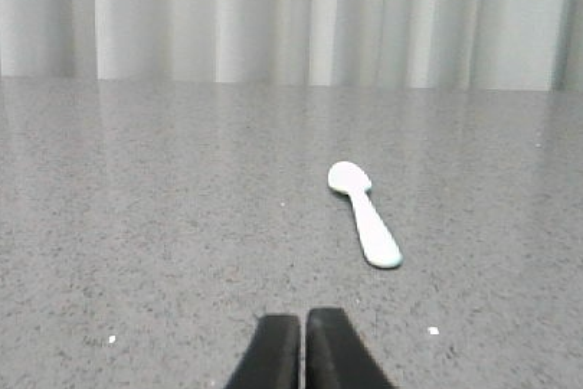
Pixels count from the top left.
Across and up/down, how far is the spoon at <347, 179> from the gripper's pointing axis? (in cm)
4.4cm to the right, 12.7cm down
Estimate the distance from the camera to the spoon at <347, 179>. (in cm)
approximately 53.8cm
